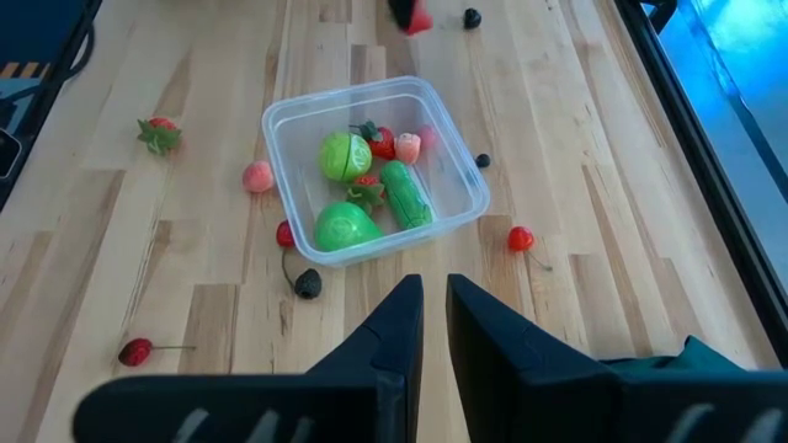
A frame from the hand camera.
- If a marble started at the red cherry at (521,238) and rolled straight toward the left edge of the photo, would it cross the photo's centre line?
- Yes
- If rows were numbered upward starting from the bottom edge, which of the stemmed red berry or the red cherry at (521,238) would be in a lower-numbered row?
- The stemmed red berry
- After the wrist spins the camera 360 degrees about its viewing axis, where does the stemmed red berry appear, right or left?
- Left
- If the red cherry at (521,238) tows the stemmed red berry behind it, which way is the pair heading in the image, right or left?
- Right
